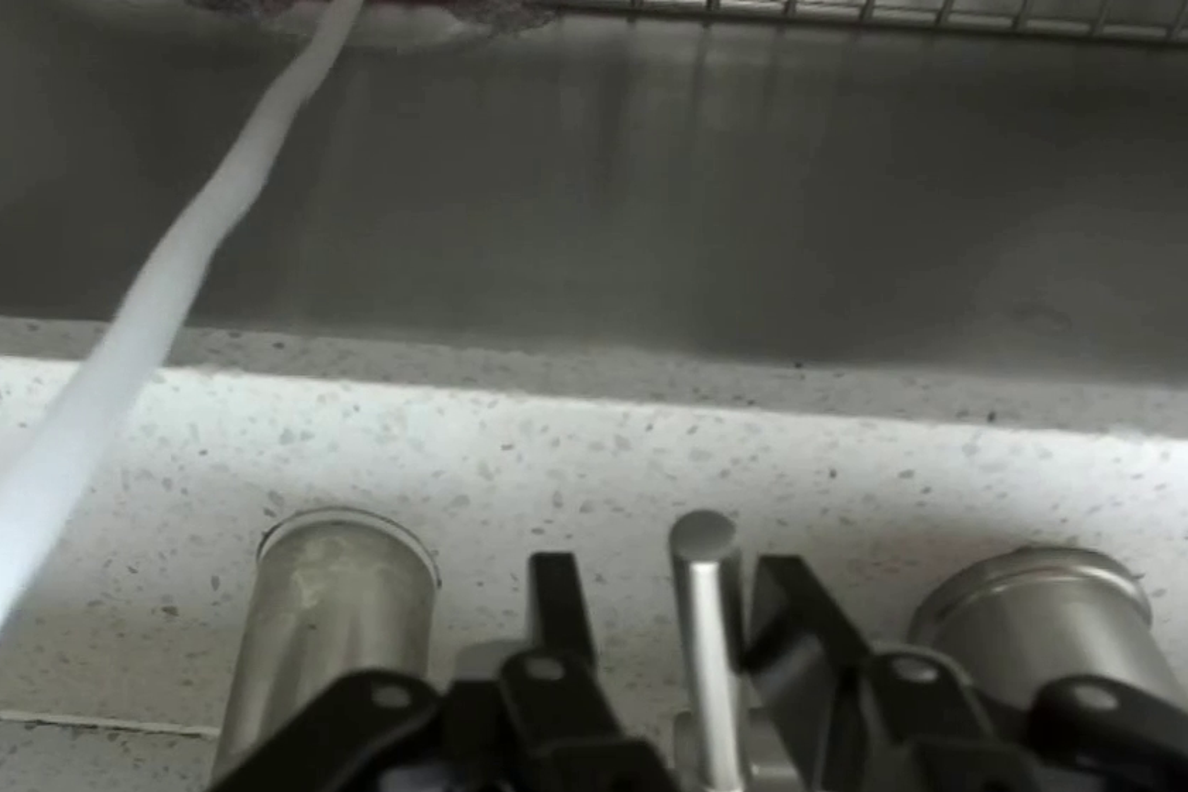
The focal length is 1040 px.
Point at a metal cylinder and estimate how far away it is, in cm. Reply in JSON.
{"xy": [342, 590], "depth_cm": 23.0}
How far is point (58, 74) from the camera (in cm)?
32.5
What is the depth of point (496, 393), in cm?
22.1
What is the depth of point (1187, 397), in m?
0.23
